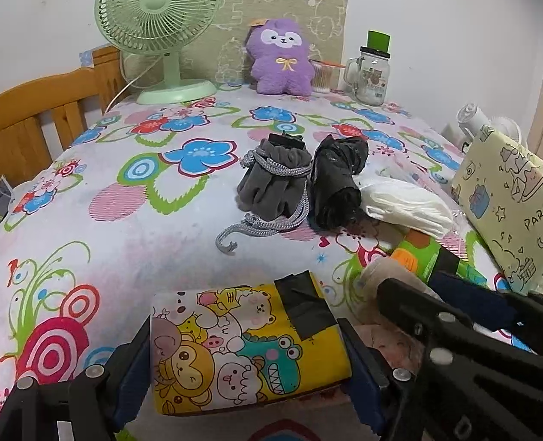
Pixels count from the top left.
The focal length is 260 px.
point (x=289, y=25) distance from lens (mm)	504
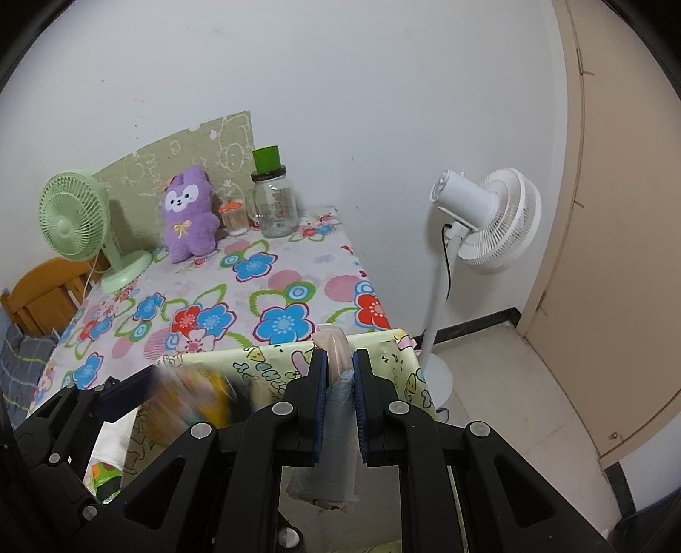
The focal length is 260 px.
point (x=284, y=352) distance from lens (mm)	173
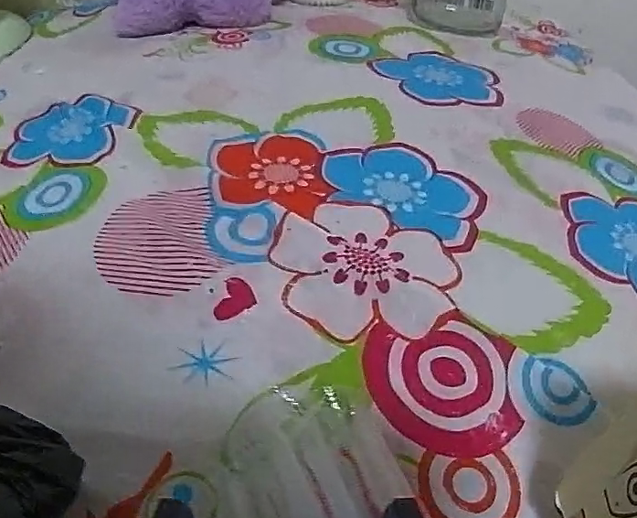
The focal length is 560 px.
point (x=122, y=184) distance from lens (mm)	238
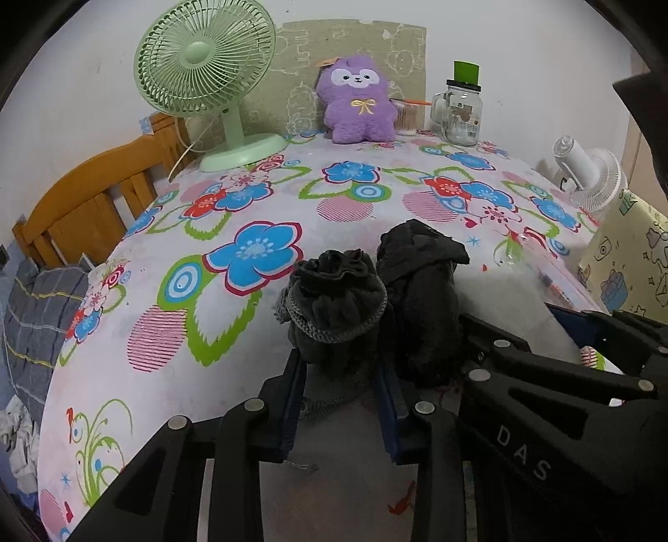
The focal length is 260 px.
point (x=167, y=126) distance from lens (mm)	379
